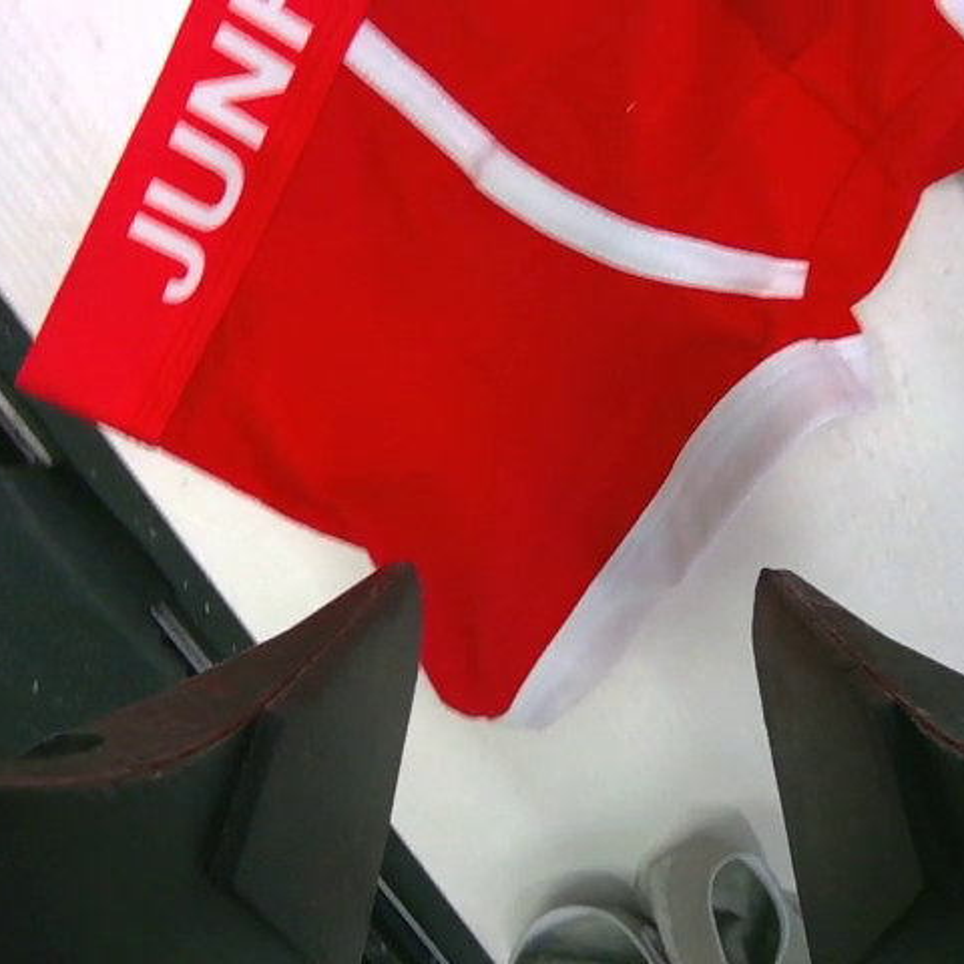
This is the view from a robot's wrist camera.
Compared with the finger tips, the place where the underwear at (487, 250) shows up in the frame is higher.
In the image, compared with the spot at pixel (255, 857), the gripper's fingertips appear higher.
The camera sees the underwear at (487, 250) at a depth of 21.5 cm.
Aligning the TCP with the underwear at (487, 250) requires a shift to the left.
